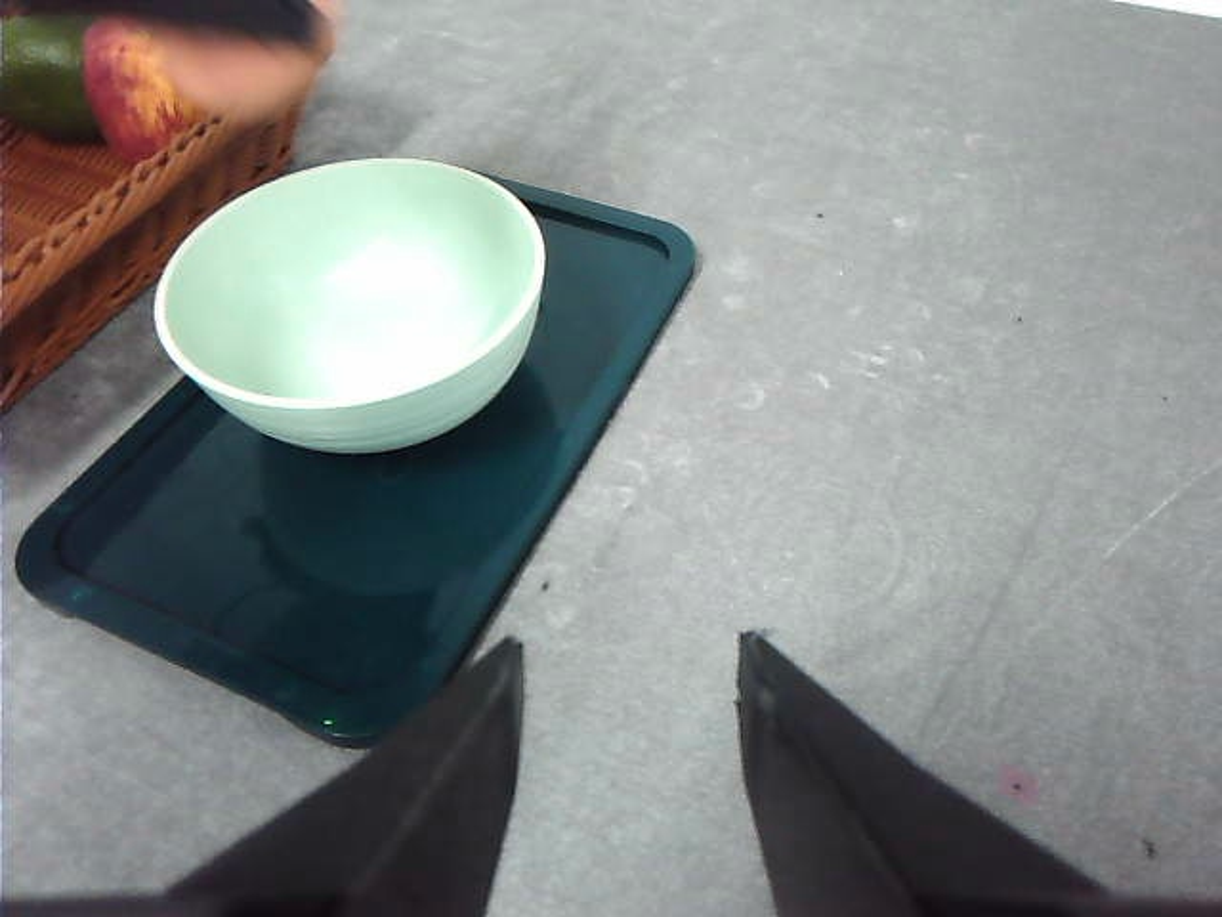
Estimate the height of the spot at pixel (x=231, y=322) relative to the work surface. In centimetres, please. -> It's 4.7cm up.
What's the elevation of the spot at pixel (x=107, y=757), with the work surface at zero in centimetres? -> It's 0.0cm up.
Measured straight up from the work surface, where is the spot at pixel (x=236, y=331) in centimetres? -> It's 4.5cm up.
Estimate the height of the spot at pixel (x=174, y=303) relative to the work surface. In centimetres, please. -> Its height is 7.0cm.
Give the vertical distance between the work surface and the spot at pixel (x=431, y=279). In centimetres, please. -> It's 3.2cm up.
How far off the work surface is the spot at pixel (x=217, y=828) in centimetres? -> Its height is 0.0cm.
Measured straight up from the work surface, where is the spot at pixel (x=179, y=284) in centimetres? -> It's 7.0cm up.
